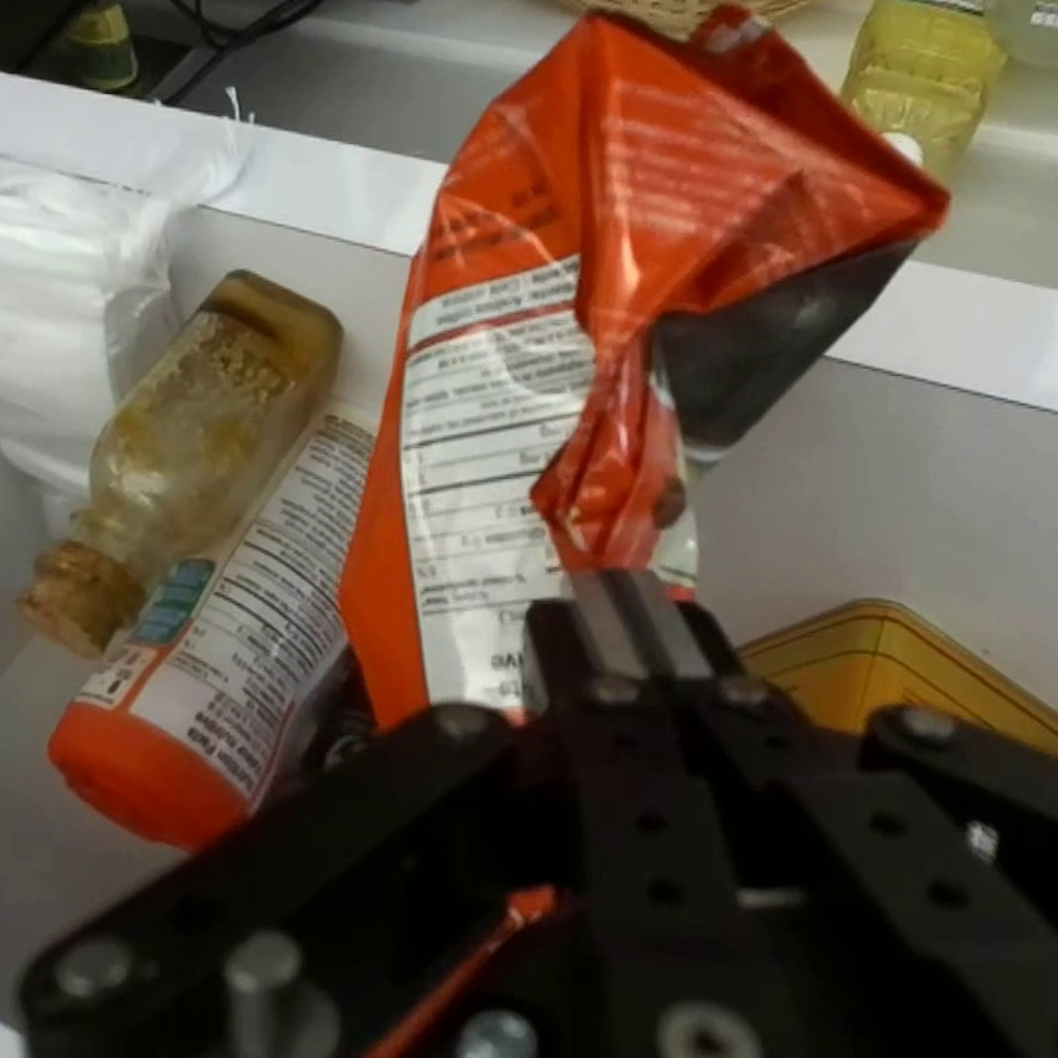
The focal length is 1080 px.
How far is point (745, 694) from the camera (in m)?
0.129
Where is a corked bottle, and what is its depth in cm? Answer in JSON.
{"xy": [209, 420], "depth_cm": 30.3}
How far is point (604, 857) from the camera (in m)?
0.094
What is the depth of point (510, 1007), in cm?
8.5
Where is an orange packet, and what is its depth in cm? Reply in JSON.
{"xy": [673, 174], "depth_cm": 16.6}
